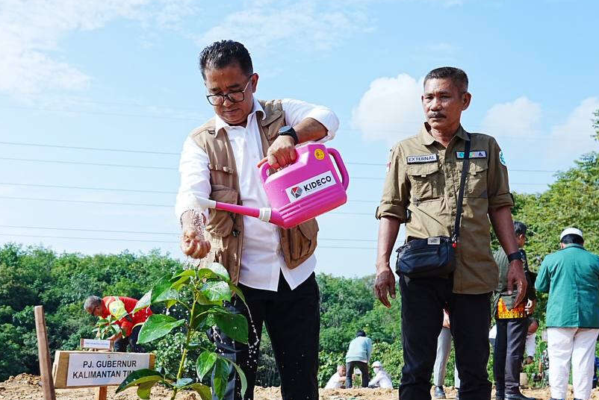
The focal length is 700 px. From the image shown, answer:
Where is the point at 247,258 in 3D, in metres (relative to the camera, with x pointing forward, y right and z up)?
(2.85, -0.21, -0.24)

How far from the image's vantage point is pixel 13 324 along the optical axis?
102ft

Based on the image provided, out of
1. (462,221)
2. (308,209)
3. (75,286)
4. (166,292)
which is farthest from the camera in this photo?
(75,286)

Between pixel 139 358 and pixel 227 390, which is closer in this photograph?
pixel 139 358

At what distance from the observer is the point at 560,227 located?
2083 centimetres

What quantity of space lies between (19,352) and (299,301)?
2879cm

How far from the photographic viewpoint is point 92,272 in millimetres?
40047

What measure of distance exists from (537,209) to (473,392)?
2173cm

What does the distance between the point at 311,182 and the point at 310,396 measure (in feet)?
2.97

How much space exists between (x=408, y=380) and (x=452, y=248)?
0.63 metres

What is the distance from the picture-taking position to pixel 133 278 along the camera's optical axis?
39.8m

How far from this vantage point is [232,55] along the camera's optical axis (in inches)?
110

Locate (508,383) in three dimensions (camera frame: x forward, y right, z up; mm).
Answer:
(6652, 1972, -1746)

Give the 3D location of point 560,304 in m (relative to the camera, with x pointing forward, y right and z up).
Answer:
(5.99, 2.20, -0.89)

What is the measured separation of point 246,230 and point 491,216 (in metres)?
1.28

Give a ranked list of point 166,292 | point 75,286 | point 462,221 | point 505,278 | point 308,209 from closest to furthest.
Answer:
point 166,292
point 308,209
point 462,221
point 505,278
point 75,286

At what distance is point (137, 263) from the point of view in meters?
42.3

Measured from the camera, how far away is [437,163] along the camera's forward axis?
3.30 meters

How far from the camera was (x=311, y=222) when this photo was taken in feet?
9.53

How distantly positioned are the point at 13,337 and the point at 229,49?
97.4 ft

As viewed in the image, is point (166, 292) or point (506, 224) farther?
point (506, 224)

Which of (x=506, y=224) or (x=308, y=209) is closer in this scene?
(x=308, y=209)

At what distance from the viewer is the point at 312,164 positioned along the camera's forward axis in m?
2.73
